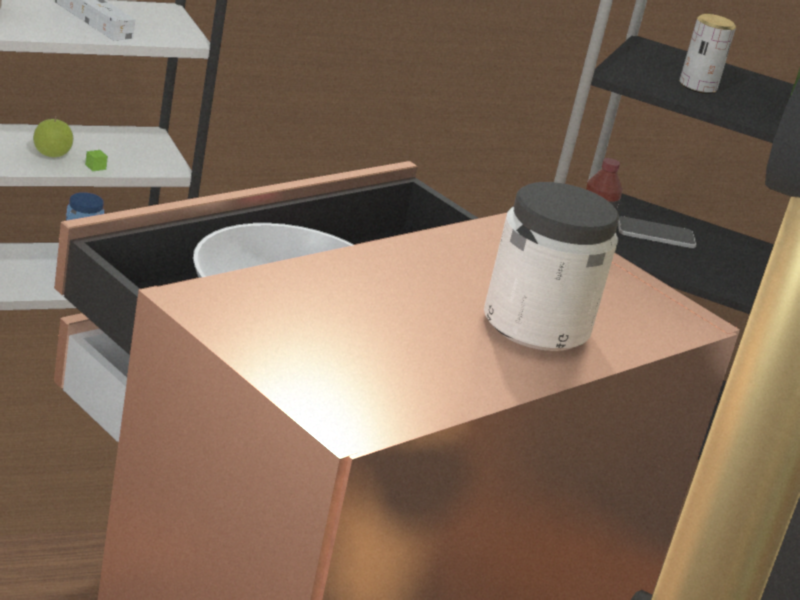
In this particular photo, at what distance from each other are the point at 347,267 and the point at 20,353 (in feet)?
5.536

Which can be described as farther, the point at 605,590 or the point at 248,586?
the point at 605,590

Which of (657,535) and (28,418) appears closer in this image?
(657,535)

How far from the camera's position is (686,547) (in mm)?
1109

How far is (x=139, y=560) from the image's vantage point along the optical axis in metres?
1.264

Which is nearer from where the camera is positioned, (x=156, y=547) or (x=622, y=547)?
(x=156, y=547)

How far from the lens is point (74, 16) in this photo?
288.1cm

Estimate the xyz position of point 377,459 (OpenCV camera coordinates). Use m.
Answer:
(-0.015, 0.104, 1.073)

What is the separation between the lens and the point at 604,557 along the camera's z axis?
134.8cm

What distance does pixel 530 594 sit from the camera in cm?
129.5

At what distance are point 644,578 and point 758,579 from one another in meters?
0.315

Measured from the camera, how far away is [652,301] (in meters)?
1.340

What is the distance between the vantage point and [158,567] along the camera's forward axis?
124.5cm

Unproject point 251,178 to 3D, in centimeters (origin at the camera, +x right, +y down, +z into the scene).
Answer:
(-33.2, -27.1, 367.5)

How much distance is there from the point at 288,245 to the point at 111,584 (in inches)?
12.60

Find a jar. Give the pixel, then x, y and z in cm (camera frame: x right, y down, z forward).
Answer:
(552, 266), at (11.0, -2.4, 119.2)

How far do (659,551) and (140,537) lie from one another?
0.449 m

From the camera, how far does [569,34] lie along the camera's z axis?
5.048 metres
